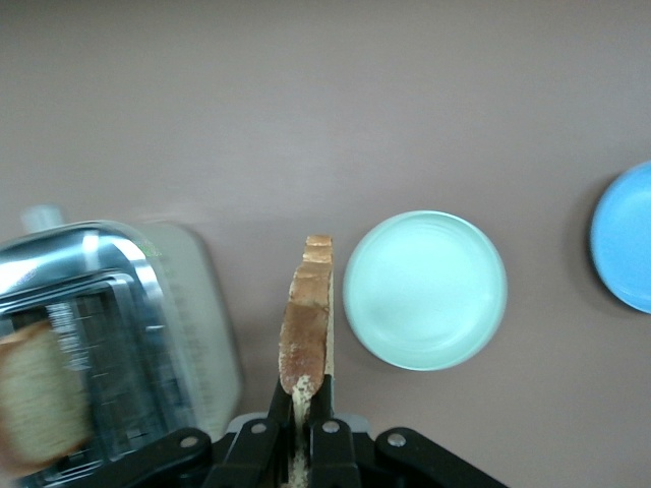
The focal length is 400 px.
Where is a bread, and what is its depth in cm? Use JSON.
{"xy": [44, 404], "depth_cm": 29.9}
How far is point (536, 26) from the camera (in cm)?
49.9
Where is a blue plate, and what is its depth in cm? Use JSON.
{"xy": [620, 233], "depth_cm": 51.1}
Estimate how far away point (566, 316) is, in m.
0.52
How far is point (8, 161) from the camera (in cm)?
47.3
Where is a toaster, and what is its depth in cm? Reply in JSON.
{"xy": [129, 299], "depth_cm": 31.2}
